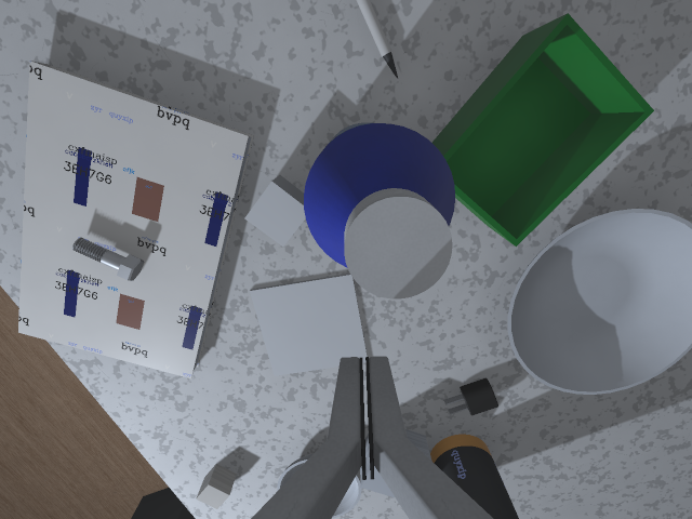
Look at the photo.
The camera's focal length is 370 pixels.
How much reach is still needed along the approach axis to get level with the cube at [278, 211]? Roughly 17.5cm.
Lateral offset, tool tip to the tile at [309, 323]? It's 4.4cm left.
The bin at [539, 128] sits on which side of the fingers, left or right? Right.
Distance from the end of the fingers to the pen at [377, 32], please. I'd put it at 24.1cm.
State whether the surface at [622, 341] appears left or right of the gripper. Right.
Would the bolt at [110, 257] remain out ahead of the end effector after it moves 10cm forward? Yes
